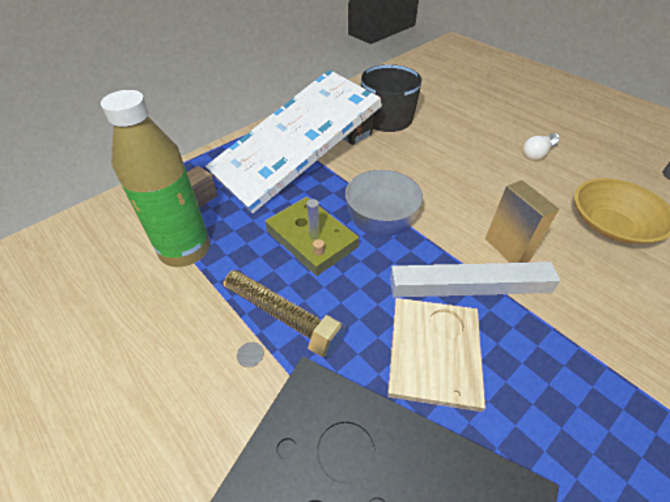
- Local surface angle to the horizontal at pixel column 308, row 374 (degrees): 0
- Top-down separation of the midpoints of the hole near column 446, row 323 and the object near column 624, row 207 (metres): 0.244
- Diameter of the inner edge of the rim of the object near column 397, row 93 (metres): 0.079
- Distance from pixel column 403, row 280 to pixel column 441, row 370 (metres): 0.087
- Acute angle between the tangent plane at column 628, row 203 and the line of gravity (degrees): 50
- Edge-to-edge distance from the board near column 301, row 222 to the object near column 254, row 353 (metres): 0.089
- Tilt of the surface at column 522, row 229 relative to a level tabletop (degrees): 90
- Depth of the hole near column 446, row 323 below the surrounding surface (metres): 0.005
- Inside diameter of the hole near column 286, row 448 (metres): 0.014
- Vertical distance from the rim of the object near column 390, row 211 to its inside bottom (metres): 0.023
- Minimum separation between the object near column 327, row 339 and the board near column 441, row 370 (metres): 0.041
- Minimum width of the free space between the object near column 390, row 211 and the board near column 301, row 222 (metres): 0.014
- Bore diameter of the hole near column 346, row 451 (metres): 0.040
